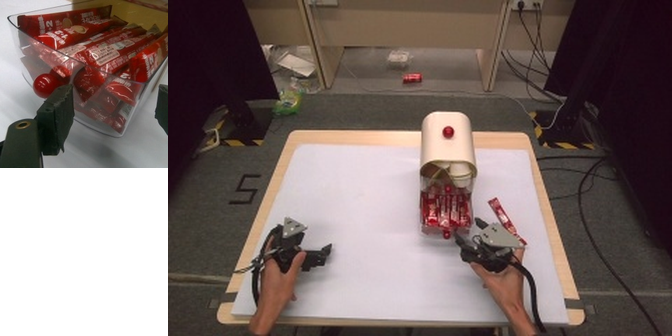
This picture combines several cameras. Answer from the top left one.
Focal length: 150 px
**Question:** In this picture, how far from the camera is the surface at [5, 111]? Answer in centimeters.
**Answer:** It's about 16 centimeters away.

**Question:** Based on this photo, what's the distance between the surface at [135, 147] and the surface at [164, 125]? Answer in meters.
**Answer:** ~0.06 meters

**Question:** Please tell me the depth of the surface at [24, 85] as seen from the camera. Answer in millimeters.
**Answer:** Roughly 190 millimeters.

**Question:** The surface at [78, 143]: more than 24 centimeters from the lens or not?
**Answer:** no

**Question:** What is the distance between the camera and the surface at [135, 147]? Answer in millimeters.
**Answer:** It's about 138 millimeters away.

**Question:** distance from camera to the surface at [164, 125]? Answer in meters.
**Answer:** It's roughly 0.08 meters from the lens.

